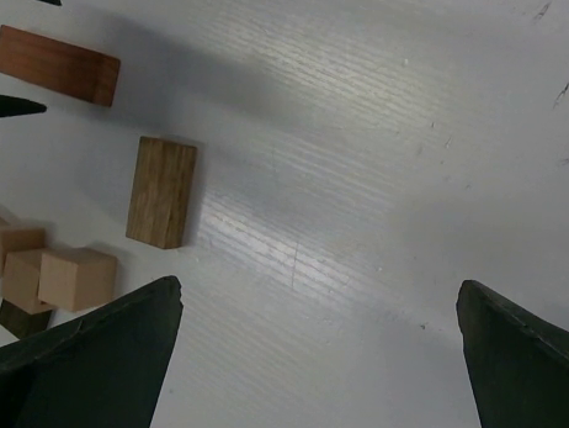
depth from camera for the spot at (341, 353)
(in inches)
The depth is 9.7 in.
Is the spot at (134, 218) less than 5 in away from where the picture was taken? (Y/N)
N
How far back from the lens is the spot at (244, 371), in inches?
10.8 in, roughly.
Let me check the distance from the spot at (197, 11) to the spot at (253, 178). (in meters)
About 0.098 m apart.
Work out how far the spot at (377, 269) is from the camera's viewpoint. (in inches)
About 9.3 in.
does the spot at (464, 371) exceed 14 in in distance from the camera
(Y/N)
N
